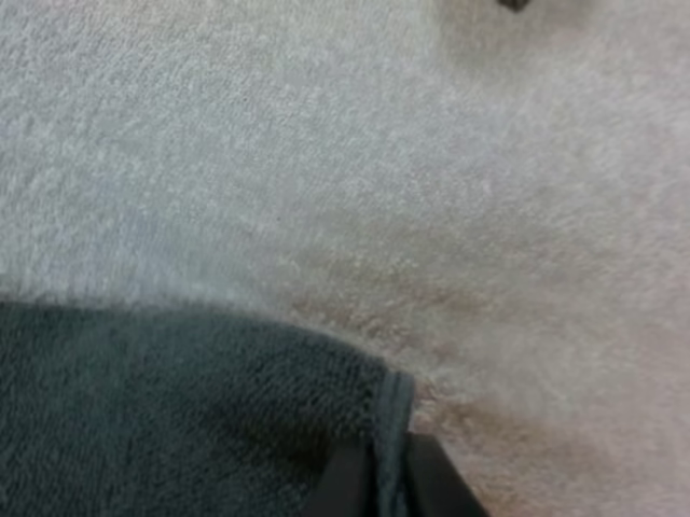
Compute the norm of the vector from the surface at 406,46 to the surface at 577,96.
3.8 in.
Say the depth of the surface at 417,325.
12.7 in.
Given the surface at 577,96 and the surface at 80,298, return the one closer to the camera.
The surface at 80,298.
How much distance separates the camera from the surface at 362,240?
12.9 in.
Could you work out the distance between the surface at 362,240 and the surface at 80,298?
5.2 in.
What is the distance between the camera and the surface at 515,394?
12.7 in.
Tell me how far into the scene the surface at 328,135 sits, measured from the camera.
13.2 in.
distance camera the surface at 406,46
13.8 in.
